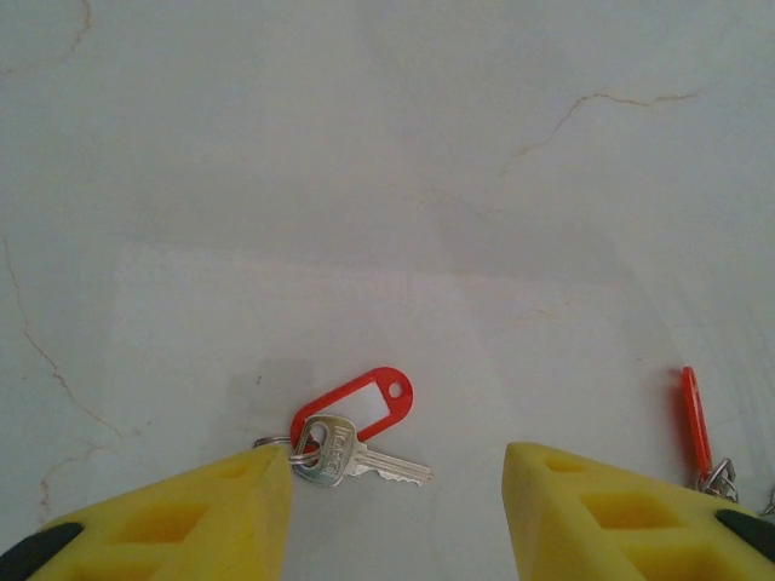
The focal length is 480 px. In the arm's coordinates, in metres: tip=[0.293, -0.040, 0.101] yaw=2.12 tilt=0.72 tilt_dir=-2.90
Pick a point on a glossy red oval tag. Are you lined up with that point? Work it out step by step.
Glossy red oval tag: at (379, 425)
Going straight down, the gripper lands at: (337, 437)
Error right in the image ≈ 0.016 m
Error up in the image ≈ 0.004 m
Image right, in the arm's axes = (cos(yaw), sin(yaw)) = (cos(2.12), sin(2.12)) = (-0.522, 0.853)
Image up, in the arm's axes = (-sin(yaw), cos(yaw)) = (-0.853, -0.522)
Move = error right × image right + error up × image up = 0.016 × (-0.522, 0.853) + 0.004 × (-0.853, -0.522) = (-0.012, 0.012) m
Goal = tip + move = (0.293, -0.040) + (-0.012, 0.012) = (0.281, -0.028) m
Distance to move = √((-0.012)² + 0.012²) = 0.017 m
Lined up (within 0.02 m)? 0.017 < 0.02, so yes
